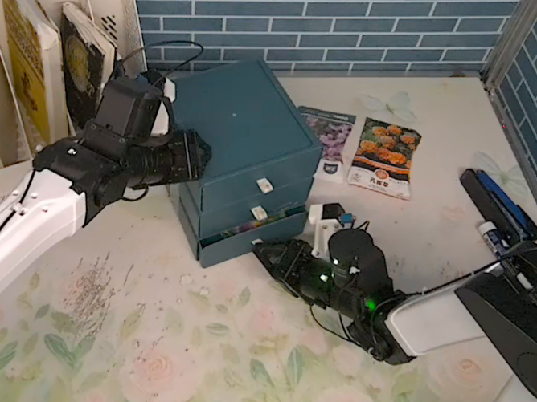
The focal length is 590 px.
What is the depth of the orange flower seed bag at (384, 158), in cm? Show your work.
Real span ≈ 11.4 cm
Opposite edges: (354, 149), (415, 168)
Span in the image = √((415 - 354)² + (168 - 149)²) = 64 px
Distance from the camera = focal length × real span / span in the image = 590 × 11.4 / 64 = 105.1 cm
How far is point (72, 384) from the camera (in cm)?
84.3
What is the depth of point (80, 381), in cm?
84.8
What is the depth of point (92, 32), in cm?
100.6
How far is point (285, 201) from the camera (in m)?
0.919
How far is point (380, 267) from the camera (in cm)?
73.4
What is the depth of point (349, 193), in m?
1.065
